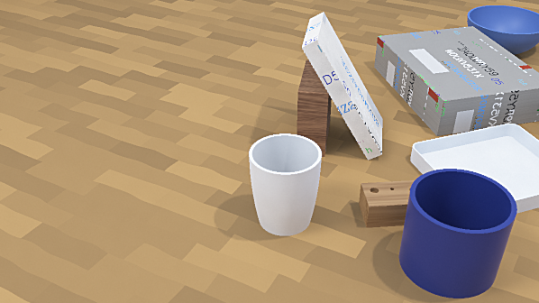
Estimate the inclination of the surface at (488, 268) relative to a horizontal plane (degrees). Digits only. 89
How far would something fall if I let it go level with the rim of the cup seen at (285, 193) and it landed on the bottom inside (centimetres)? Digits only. 7.2
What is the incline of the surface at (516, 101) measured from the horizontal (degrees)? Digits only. 90
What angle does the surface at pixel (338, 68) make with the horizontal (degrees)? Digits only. 60
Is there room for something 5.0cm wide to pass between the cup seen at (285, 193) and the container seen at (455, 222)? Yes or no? Yes
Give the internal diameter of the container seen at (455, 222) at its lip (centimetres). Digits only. 8.1
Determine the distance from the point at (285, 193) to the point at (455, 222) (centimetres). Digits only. 17.2
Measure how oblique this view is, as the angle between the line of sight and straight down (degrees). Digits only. 56
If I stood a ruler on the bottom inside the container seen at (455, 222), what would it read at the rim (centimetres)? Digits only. 7.4
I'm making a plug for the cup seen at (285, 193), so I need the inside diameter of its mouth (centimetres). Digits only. 6.3
